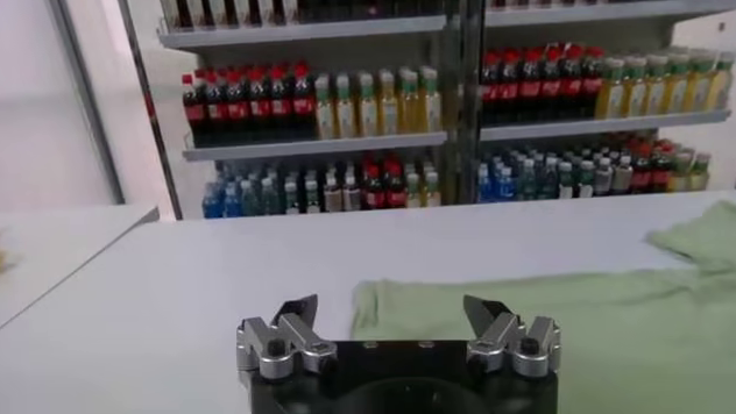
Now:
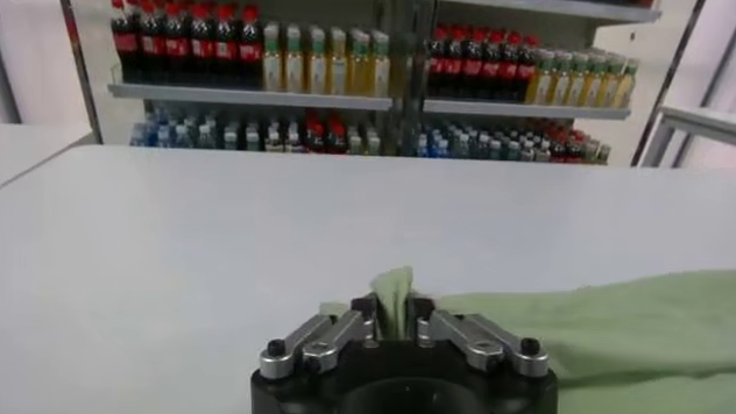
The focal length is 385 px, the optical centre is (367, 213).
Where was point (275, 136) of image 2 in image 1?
[333, 182]
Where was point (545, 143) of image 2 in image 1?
[625, 158]
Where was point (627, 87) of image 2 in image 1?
[722, 85]
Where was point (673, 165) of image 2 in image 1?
out of view
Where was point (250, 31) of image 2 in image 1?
[303, 86]
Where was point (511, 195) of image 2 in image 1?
[582, 242]
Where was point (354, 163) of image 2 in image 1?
[400, 217]
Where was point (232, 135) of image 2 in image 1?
[292, 185]
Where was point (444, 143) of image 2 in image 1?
[507, 171]
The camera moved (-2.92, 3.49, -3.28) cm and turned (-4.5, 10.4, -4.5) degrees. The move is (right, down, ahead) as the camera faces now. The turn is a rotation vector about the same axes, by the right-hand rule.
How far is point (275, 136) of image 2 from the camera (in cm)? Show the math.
Same point in image 1: (333, 182)
Lens distortion: small
With the camera's turn undone = (333, 182) rotated by (4.5, -10.4, 4.5) degrees = (264, 144)
Parallax in x = 264 - 275 = -11 px
Pixels from centre = 264 - 367 = -103 px
Depth = (focal length * move right - pixels from centre * move ahead) / parallax = (385 * (-2.92) - (-103) * (-3.28)) / (-11) = (-1124.2 - 337.84) / (-11) = -1462.04 / (-11) = 132.9 cm
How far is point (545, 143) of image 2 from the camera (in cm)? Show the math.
Same point in image 1: (625, 158)
Lens distortion: small
With the camera's turn undone = (625, 158) rotated by (4.5, -10.4, 4.5) degrees = (540, 150)
Parallax in y = 150 - 143 = 7 px, too small to triangulate
Depth ≈ 153.6 cm
